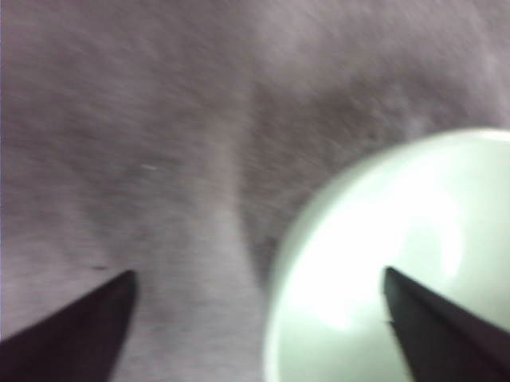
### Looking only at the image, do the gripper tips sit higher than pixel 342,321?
Yes.

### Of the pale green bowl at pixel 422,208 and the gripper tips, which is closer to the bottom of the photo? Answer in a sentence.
The gripper tips are nearer the bottom of the photo than the pale green bowl at pixel 422,208.

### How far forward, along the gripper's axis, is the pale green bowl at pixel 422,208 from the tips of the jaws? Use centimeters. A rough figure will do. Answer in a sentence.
To be level with the pale green bowl at pixel 422,208, the gripper must still advance 5 cm.

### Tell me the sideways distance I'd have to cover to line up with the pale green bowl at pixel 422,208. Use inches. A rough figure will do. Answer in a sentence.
For the fingers to line up with the pale green bowl at pixel 422,208, the hand should shift 3 in to the right.

